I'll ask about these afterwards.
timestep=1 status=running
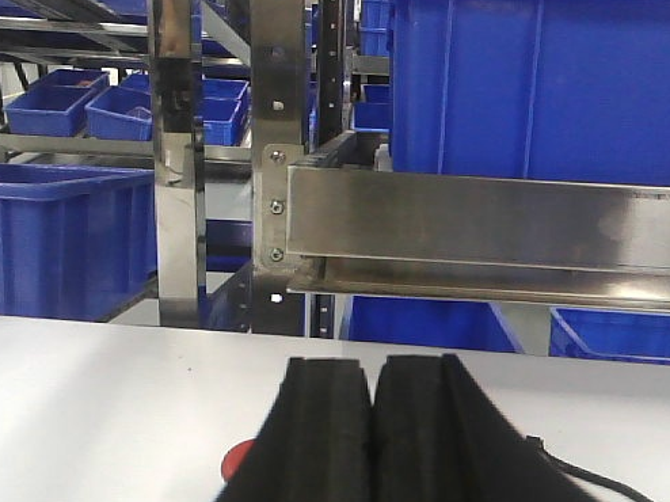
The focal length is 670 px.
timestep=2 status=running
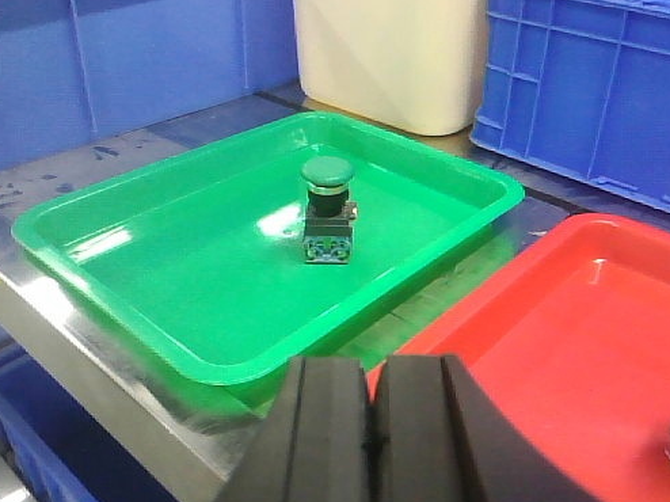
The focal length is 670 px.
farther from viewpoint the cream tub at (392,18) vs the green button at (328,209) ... cream tub
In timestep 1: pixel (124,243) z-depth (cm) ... 86
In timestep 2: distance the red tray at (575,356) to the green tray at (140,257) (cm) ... 31
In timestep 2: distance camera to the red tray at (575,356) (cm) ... 40
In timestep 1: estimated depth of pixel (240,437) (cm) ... 48
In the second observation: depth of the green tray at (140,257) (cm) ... 50
